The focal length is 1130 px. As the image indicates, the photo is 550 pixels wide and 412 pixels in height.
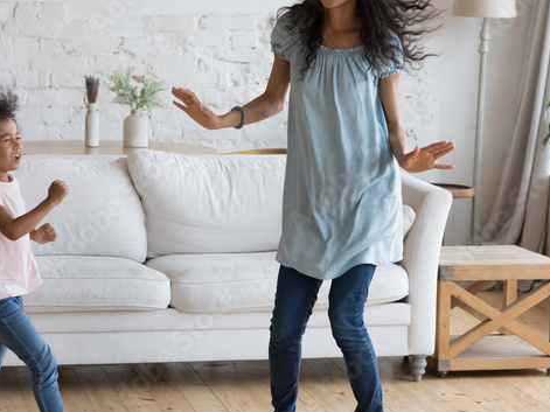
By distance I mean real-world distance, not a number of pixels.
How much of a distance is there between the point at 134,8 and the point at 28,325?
284cm

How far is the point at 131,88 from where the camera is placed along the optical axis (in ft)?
16.9

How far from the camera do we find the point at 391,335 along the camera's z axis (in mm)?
3951

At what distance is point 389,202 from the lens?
307 cm

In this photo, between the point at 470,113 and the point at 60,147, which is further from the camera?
the point at 470,113

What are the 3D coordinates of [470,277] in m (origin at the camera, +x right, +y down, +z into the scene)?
(0.69, 0.25, 4.05)

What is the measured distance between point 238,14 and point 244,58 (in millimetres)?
221

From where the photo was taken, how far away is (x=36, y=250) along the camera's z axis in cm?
394

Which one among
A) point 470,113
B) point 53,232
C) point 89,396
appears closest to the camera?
point 53,232

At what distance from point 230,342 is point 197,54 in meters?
2.19

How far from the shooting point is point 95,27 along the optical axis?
17.9ft

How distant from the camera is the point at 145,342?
12.3ft

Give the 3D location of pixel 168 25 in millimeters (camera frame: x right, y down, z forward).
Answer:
(-523, -890, 5553)

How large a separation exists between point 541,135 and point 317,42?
2.84 m

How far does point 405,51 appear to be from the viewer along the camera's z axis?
3.06m

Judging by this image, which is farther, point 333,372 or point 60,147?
point 60,147

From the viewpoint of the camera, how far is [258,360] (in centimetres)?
414

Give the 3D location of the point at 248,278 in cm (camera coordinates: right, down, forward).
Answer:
(-9, 24, 378)

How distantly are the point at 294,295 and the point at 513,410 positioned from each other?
1.02 meters

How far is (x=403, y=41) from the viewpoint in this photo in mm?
3053

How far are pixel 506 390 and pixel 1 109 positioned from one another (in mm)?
2034

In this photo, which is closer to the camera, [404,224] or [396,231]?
[396,231]

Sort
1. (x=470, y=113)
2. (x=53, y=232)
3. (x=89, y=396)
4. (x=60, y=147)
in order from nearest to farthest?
(x=53, y=232), (x=89, y=396), (x=60, y=147), (x=470, y=113)
